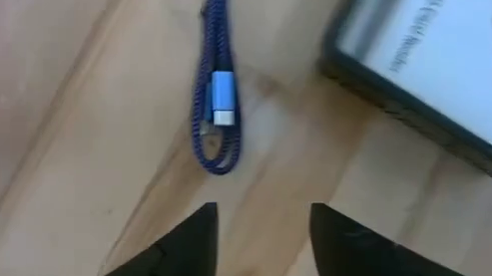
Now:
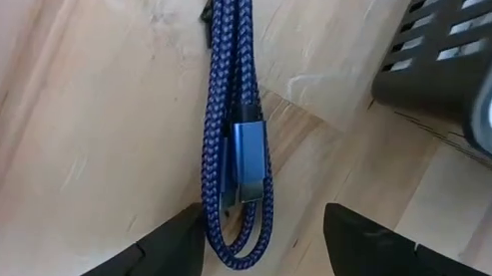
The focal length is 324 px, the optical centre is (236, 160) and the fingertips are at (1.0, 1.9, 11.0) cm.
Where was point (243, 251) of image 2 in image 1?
[221, 164]
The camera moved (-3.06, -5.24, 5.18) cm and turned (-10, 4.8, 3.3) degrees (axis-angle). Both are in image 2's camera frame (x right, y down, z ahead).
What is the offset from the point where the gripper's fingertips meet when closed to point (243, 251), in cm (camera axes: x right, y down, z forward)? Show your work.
Match in image 1: (221, 164)
Lens distortion: small
Corrected for the turn = (221, 164) rotated by (10, -4.8, -3.3) degrees = (192, 108)
Parallax in y = 108 - 251 = -143 px
Pixels from centre = 108 - 160 = -52 px
Depth = (focal length * move down - pixels from centre * move ahead) / parallax = (324 * (-5.24) - (-52) * 5.18) / (-143) = (-1697.76 - (-269.36)) / (-143) = -1428.4 / (-143) = 10.0 cm
Right of the camera = (x - centre x) * depth / focal length = (243 - 236) * 10.0 / 324 = 0.2 cm
Down from the camera = (y - centre y) * depth / focal length = (251 - 160) * 10.0 / 324 = 2.8 cm
Offset = (right, down, depth) - fingertips = (0.2, 2.8, 10.0) - (1.0, 1.9, 11.0) = (-0.8, 0.9, -1.0) cm
Between the fingers? yes
